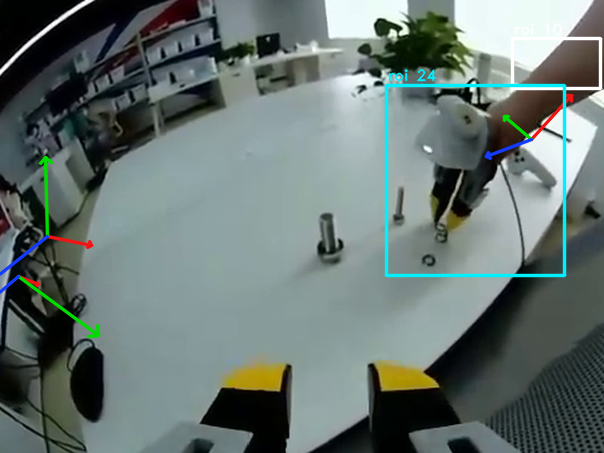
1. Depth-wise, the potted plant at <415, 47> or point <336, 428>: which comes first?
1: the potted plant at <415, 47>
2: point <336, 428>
2: point <336, 428>
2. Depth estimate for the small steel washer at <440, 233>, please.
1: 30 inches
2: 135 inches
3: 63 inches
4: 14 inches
4: 14 inches
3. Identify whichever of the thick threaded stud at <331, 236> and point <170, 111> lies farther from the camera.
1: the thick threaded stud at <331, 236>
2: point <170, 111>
2: point <170, 111>
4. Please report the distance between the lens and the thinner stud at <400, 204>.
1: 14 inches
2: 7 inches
1: 14 inches
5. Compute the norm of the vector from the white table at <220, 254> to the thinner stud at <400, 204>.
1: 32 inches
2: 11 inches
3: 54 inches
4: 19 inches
2: 11 inches
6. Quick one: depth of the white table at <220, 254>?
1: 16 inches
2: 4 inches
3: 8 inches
1: 16 inches
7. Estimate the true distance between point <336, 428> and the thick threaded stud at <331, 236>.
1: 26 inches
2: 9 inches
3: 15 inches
2: 9 inches
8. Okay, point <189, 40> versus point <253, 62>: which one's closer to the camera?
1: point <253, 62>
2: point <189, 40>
1: point <253, 62>
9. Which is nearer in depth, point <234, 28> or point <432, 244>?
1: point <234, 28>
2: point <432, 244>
2: point <432, 244>
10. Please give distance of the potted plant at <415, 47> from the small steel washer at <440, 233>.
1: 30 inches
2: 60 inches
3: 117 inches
1: 30 inches
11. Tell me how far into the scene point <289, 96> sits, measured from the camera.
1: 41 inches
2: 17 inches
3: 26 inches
1: 41 inches
